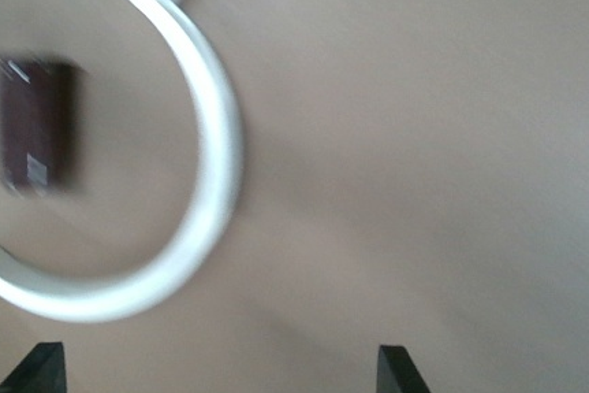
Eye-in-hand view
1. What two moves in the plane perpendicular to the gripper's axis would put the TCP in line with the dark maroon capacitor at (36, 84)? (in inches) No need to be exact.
3 in left, 4 in up
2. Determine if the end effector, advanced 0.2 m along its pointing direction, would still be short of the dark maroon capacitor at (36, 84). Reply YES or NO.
NO
